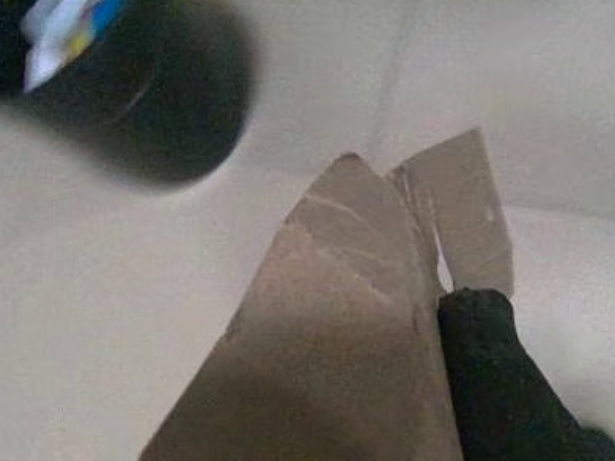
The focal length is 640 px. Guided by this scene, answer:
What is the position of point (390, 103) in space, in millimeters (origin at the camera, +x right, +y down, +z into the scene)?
(91, -137, 702)

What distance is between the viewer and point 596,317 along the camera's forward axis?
567 mm

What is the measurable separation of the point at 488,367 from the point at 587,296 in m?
0.565

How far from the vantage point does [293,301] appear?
0.070m

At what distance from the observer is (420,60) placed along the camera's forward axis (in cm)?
70.3

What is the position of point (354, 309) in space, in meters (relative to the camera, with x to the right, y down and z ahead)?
(0.005, 0.009, 0.069)

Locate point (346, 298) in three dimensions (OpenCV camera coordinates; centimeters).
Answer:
(0.4, 0.8, 7.1)

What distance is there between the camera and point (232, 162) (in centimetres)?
75.7

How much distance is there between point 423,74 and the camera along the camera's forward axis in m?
0.697

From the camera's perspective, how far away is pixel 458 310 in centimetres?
7.6

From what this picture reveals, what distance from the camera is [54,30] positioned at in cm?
68.2

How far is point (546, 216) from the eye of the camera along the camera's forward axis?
1.995 ft

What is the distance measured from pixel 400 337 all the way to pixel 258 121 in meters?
0.708

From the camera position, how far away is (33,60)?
687mm
